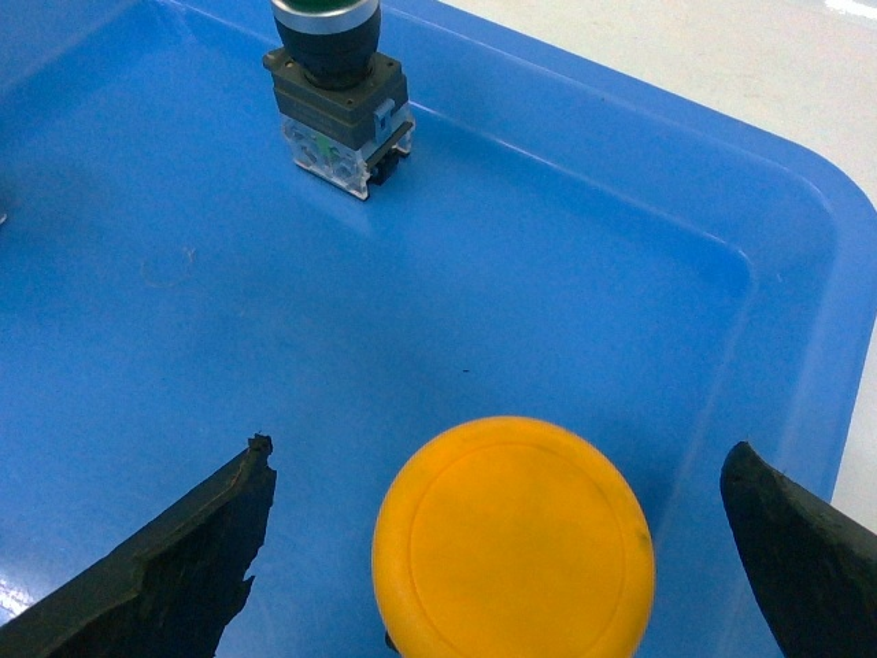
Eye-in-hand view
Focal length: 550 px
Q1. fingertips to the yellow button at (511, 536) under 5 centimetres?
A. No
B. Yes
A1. B

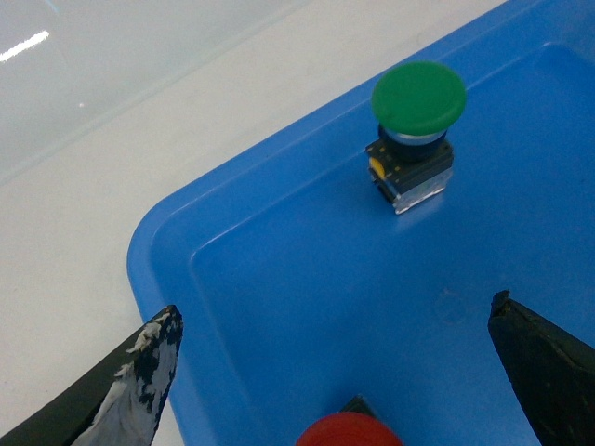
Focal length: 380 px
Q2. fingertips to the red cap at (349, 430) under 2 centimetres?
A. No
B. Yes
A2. A

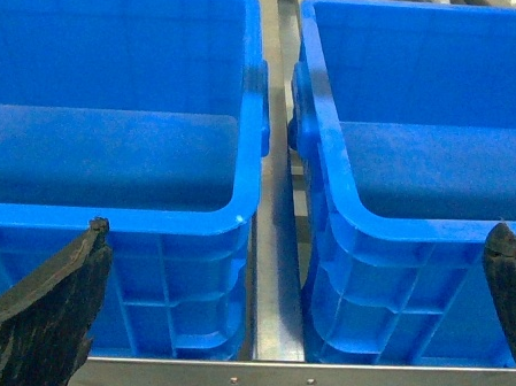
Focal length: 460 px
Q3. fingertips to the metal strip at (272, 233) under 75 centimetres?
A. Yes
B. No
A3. A

